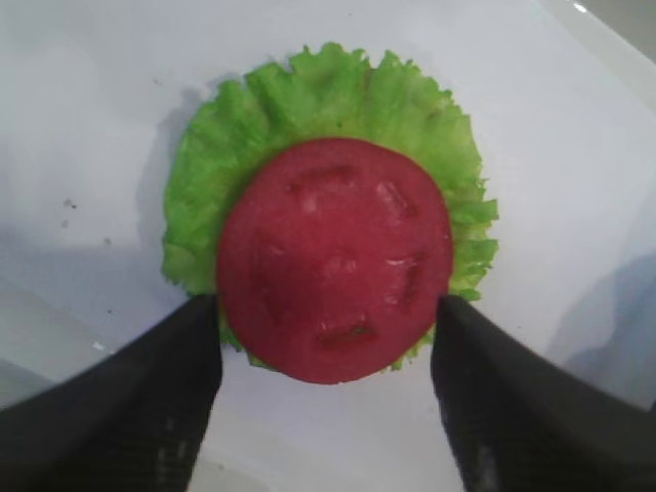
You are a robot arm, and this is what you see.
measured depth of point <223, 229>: 161 mm
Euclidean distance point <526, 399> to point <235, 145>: 116 mm
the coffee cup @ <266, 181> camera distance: coffee cup not found
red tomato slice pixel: <333, 261>
